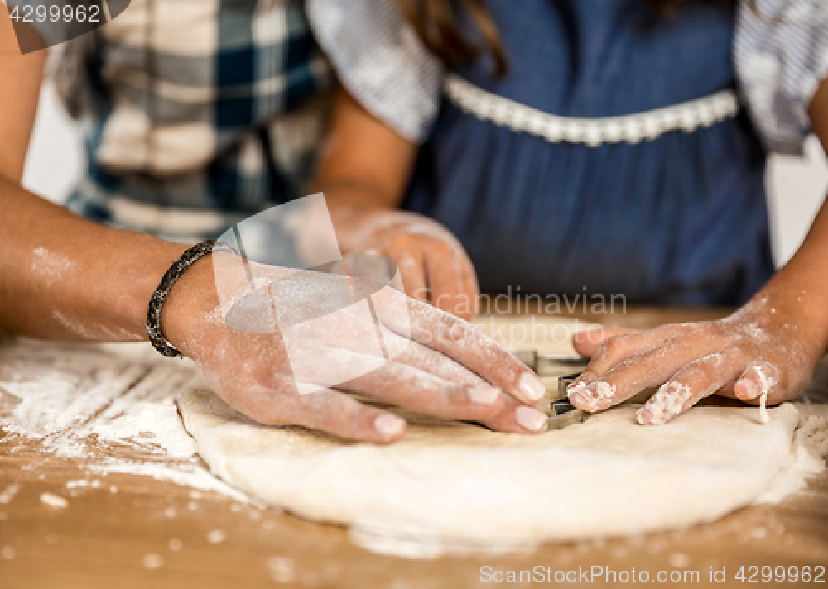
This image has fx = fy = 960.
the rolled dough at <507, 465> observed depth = 40.2 cm
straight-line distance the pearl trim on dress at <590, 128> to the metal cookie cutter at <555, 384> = 23.0 cm
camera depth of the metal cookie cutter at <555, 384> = 50.9 cm
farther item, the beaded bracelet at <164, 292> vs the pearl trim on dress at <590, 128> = The pearl trim on dress
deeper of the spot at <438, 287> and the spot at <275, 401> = The spot at <438, 287>
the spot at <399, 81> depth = 70.0 cm
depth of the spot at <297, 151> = 75.5 cm
